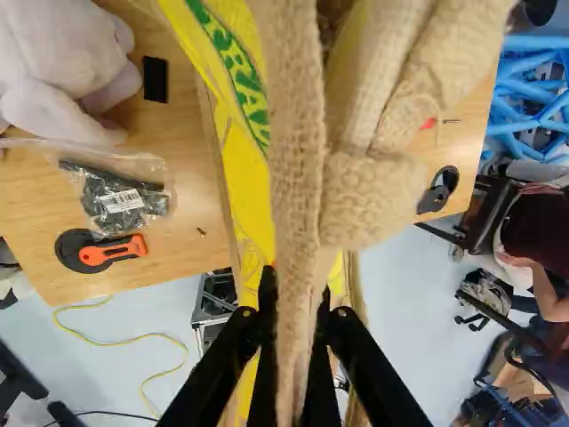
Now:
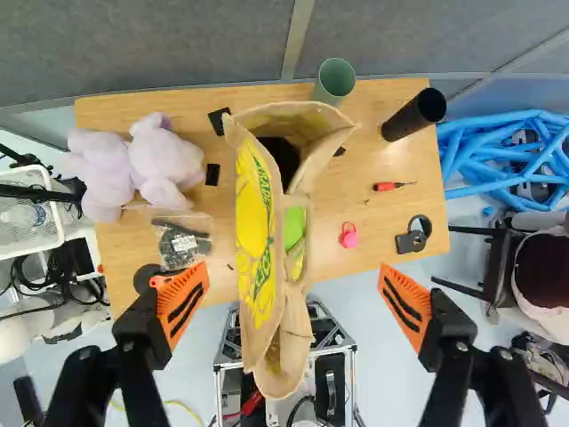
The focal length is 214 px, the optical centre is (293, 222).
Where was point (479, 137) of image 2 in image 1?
[510, 64]
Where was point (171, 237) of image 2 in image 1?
[97, 192]
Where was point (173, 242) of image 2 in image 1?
[103, 199]
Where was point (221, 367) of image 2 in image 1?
[200, 324]
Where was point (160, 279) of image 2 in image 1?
[96, 252]
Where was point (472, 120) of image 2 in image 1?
[510, 39]
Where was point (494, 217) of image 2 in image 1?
[489, 162]
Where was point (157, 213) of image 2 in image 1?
[63, 151]
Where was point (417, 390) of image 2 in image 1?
[379, 314]
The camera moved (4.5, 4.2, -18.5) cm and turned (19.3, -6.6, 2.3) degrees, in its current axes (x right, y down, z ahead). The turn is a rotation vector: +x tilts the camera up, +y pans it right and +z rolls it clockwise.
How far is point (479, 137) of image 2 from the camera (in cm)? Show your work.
Match in image 1: (510, 64)
Lens distortion: too large to triangulate
Estimated depth ≈ 125.6 cm
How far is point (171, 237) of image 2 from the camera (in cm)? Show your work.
Match in image 1: (97, 192)
Lens distortion: small
With the camera's turn undone = (97, 192) rotated by (-19.3, 6.6, -2.3) degrees = (136, 271)
Shift in x = 136 − 171 = -35 px
Pixels from centre = 136 − 293 = -157 px
Depth = (focal length × move right − pixels from centre × move ahead) / shift = (214 × 4.5 − (-157) × (-18.5)) / (-35) = (963 − 2904.5) / (-35) = -1941.5 / (-35) = 55.5 cm
